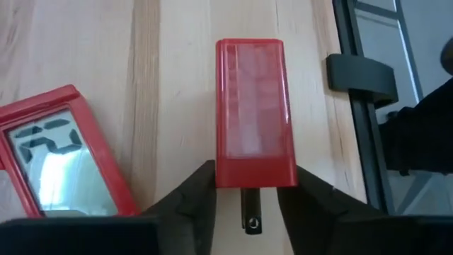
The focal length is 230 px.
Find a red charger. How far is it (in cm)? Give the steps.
Location: (253, 112)
Edge pixels: (256, 39), (256, 234)
Size in pixels = 234 - 39 = 195 px
Actual size ≈ 7.5 cm
Depth = focal length · actual size / size in pixels = 230 · 7.5 / 195 = 8.8 cm
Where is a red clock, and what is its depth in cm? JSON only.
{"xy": [61, 156], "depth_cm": 9.0}
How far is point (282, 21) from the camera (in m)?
0.16
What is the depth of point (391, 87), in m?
0.17
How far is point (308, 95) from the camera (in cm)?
14.9
